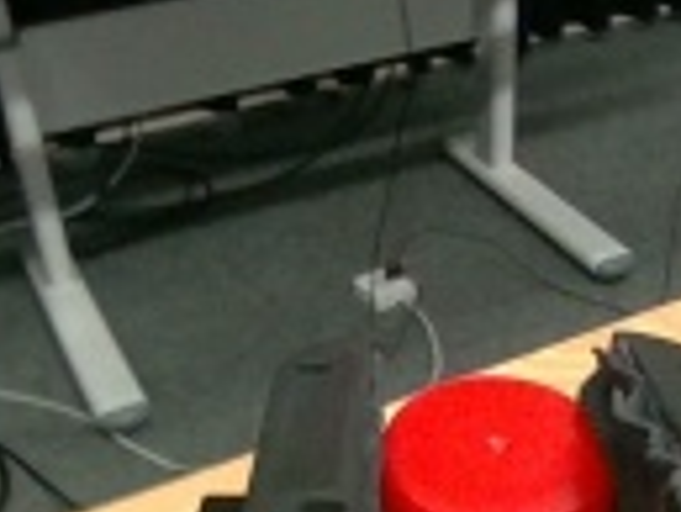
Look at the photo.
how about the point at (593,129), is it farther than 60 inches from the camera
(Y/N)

Y.

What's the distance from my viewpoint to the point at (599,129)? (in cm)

Roughly 212.0 centimetres.

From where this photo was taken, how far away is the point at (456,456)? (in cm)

Roughly 9.5 centimetres.

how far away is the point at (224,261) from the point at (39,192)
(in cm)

Roughly 31.6 centimetres.

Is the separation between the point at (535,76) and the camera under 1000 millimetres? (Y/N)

N.

